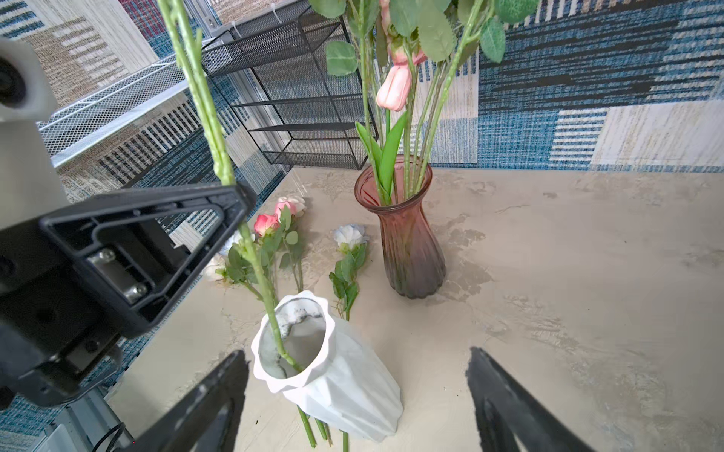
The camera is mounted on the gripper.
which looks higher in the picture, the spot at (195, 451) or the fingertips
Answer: The fingertips.
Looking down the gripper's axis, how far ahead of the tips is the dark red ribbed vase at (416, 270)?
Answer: 9.9 inches.
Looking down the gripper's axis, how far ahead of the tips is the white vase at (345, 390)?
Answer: 2.7 inches.
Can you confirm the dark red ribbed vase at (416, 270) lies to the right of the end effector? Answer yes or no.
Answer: Yes
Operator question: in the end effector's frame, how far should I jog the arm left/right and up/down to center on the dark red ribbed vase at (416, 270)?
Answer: Right: 3.6 inches / down: 5.7 inches.
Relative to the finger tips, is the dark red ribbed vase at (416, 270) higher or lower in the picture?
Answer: Higher.
